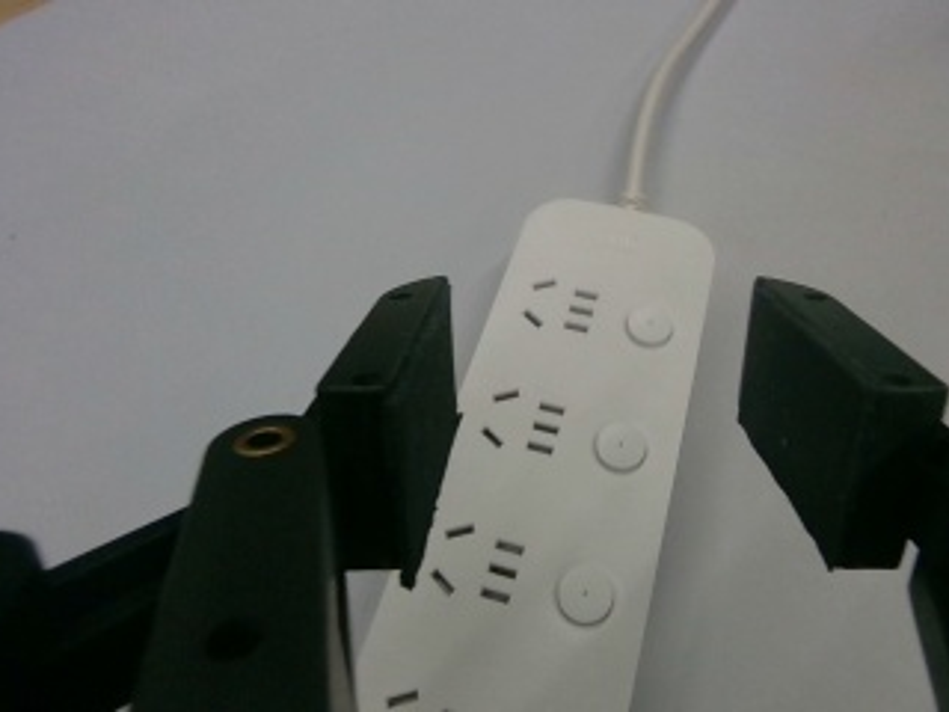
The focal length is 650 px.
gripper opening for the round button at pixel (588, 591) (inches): 0.6
